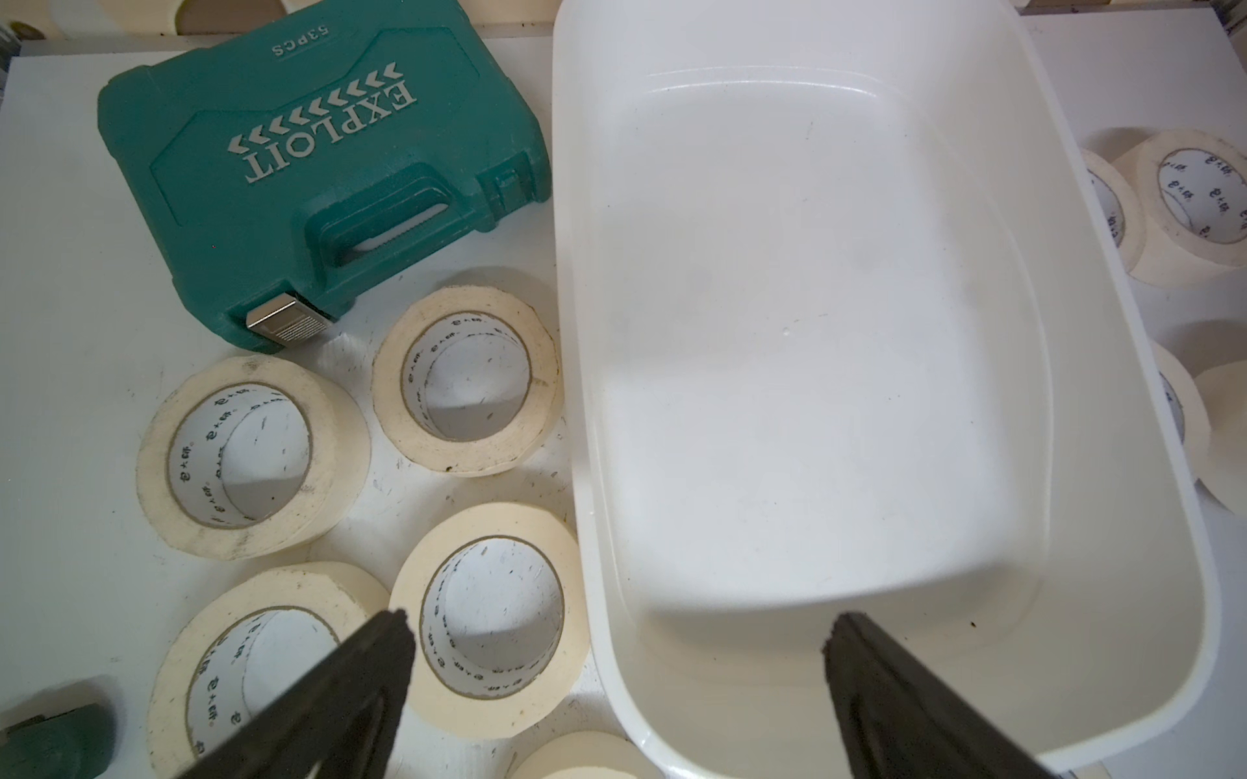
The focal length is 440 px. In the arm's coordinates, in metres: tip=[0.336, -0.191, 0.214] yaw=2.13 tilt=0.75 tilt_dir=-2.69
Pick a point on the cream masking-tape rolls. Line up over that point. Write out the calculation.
Cream masking-tape rolls: pixel (465, 376)
Where the gripper would land: (598, 574)
Offset right in the picture: about -0.092 m
Offset up in the picture: about 0.115 m
Picture right, in the arm's axes = (cos(yaw), sin(yaw)) = (cos(2.13), sin(2.13)) = (-0.531, 0.848)
Picture up, in the arm's axes = (-sin(yaw), cos(yaw)) = (-0.848, -0.531)
Move = offset right * picture right + offset up * picture up = -0.092 * (-0.531, 0.848) + 0.115 * (-0.848, -0.531) = (-0.049, -0.139) m
Target = tip + move = (0.336, -0.191) + (-0.049, -0.139) = (0.287, -0.330) m
Distance to move = sqrt((-0.049)^2 + (-0.139)^2) = 0.147 m
Lined up before moving (within 0.02 m)? 0.147 >= 0.02, so no
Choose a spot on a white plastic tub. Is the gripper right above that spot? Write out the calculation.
White plastic tub: pixel (811, 406)
Where the gripper would land: (598, 574)
Offset right in the picture: about 0.158 m
Offset up in the picture: about 0.097 m
Picture right, in the arm's axes = (cos(yaw), sin(yaw)) = (cos(2.13), sin(2.13)) = (-0.531, 0.848)
Picture up, in the arm's axes = (-sin(yaw), cos(yaw)) = (-0.848, -0.531)
Move = offset right * picture right + offset up * picture up = 0.158 * (-0.531, 0.848) + 0.097 * (-0.848, -0.531) = (-0.166, 0.082) m
Target = tip + move = (0.336, -0.191) + (-0.166, 0.082) = (0.170, -0.109) m
Distance to move = sqrt((-0.166)^2 + 0.082^2) = 0.185 m
Lined up (within 0.02 m)? 0.185 >= 0.02, so no
